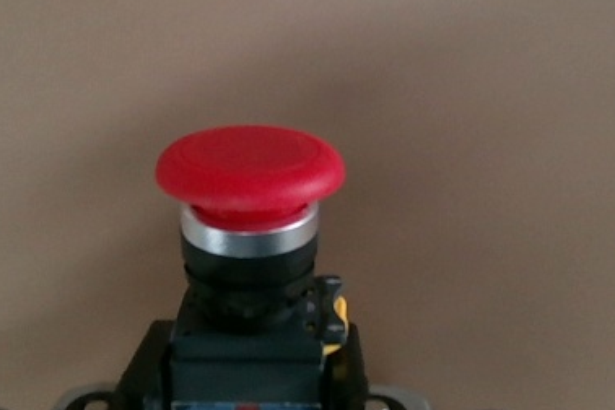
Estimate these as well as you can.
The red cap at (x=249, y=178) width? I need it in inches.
Roughly 1.5 in.
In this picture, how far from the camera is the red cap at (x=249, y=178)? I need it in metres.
Maybe 0.121 m.
